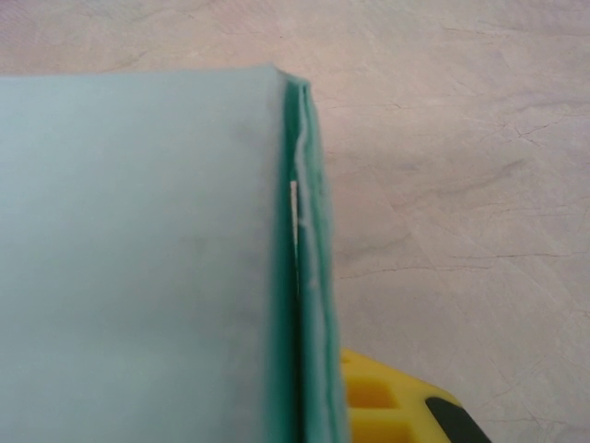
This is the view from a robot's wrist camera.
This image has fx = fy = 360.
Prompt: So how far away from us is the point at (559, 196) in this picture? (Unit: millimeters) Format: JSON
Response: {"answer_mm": 223}

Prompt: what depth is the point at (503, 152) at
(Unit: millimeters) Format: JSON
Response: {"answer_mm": 245}

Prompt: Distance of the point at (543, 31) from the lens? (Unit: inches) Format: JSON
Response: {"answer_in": 12.0}

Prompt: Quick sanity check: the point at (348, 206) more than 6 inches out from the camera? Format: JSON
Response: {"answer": true}

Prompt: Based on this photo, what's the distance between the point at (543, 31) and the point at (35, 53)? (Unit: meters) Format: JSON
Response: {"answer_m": 0.499}

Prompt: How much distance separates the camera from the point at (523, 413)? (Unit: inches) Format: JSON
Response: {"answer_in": 6.6}

